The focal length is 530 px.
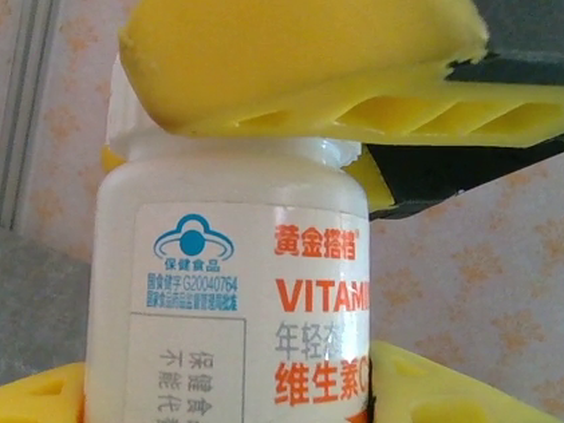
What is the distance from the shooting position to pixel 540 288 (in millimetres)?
651

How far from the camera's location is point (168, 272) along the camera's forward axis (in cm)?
6.7

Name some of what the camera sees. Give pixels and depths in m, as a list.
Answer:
- white vitamin bottle [228, 329]: 0.066 m

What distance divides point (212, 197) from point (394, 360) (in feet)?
0.133

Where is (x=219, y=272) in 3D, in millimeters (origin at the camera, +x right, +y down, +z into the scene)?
(-8, 8, 67)

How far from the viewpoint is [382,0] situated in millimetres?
55

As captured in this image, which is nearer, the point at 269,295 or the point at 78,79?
the point at 269,295

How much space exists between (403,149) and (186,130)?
0.076 m

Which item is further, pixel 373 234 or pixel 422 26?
pixel 373 234

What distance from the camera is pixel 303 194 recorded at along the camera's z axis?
0.071m

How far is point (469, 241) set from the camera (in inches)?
25.63

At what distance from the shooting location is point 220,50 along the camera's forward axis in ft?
0.195

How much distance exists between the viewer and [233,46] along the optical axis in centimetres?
5.9

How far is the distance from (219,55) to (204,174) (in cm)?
1.6

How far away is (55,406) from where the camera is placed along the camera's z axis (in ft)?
0.231

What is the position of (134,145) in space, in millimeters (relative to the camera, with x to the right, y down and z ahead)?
(-22, -10, 76)

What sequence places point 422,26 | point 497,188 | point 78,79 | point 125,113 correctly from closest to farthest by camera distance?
point 422,26 → point 125,113 → point 497,188 → point 78,79
